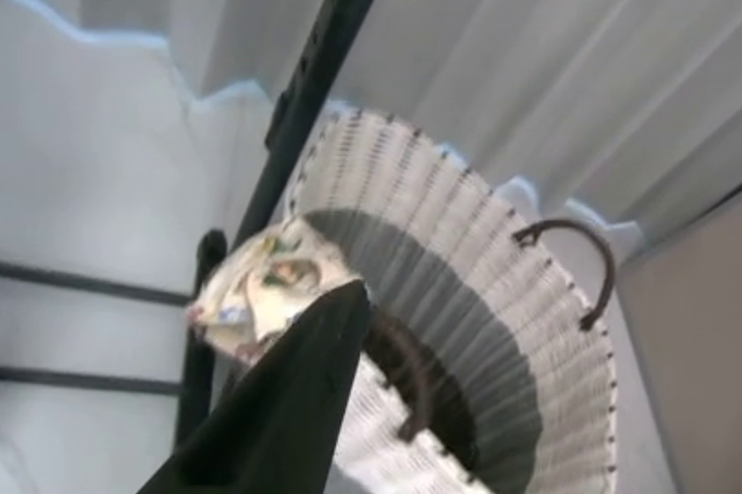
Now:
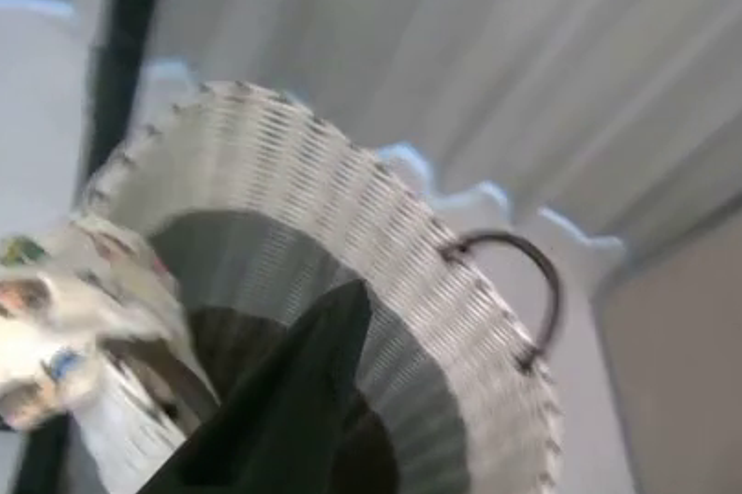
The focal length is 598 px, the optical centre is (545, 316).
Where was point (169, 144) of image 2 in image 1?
[318, 161]
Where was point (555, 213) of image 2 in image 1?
[580, 204]
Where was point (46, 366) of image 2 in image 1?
[291, 320]
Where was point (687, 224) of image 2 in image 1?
[698, 208]
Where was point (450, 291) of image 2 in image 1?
[521, 268]
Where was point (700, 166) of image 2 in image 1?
[709, 154]
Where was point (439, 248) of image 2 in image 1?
[514, 234]
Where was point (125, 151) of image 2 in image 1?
[303, 168]
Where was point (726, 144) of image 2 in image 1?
[732, 134]
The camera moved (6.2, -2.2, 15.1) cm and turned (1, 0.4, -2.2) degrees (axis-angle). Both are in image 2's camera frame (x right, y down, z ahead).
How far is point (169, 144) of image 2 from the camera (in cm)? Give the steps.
Match in image 1: (318, 161)
Lens distortion: small
Without the rotation = (318, 161) rotated by (-1, -0.4, 2.2) degrees = (320, 163)
Disparity in x = 320 - 169 = 151 px
Pixels from centre = 320 - 545 = -225 px
Depth = (focal length · move right - pixels from centre · move ahead) / disparity = (598 · 6.2 - (-225) · 15.1) / 151 = (3707.6 - (-3397.5)) / 151 = 7105.1 / 151 = 47.1 cm
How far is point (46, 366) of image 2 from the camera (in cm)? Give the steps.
Match in image 1: (291, 320)
Lens distortion: too large to triangulate
Depth ≈ 31.1 cm
